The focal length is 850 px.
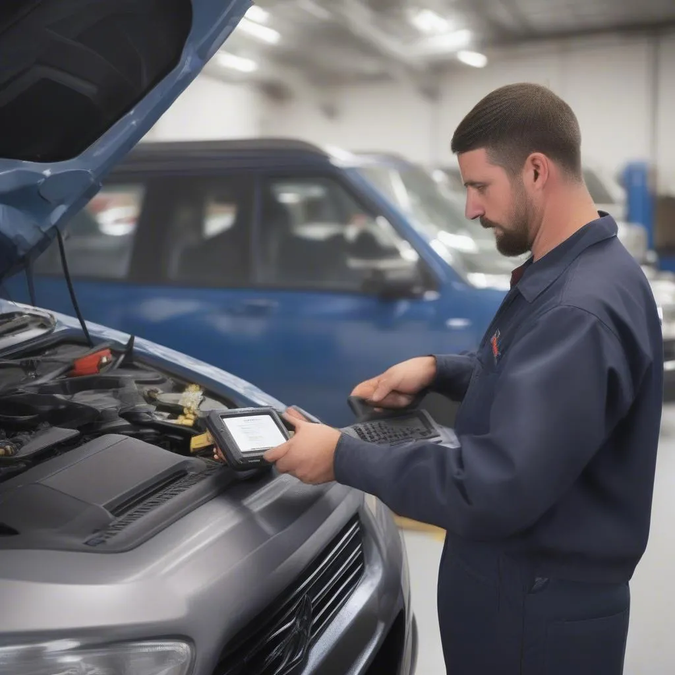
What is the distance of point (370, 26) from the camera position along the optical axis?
1338 centimetres

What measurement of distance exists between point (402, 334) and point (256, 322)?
69cm

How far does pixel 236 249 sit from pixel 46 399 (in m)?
2.21

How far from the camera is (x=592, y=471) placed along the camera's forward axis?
1284 mm

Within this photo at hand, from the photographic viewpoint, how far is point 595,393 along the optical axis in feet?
3.84

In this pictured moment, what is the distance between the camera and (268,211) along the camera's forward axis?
391cm

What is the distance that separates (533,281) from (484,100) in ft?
0.99

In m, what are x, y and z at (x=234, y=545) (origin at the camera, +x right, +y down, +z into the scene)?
(-0.16, 0.33, 1.34)

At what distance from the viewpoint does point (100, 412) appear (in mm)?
1776

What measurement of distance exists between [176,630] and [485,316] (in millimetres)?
2471

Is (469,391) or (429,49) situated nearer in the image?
(469,391)

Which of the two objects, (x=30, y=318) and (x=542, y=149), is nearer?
(x=542, y=149)

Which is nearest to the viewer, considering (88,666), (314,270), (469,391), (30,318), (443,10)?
(88,666)

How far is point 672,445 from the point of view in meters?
4.48

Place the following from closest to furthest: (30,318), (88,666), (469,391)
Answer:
(88,666) → (469,391) → (30,318)

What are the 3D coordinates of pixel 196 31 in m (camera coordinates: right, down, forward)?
(-0.30, -0.65, 1.80)

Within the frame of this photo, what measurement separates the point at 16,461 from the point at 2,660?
1.70 ft

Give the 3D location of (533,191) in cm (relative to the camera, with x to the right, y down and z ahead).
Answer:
(30, -23, 131)

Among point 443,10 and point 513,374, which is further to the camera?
point 443,10

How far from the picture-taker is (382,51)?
48.0ft

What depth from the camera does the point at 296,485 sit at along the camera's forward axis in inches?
63.4

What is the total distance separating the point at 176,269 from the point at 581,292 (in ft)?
9.83

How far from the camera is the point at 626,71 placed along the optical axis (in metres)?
13.7
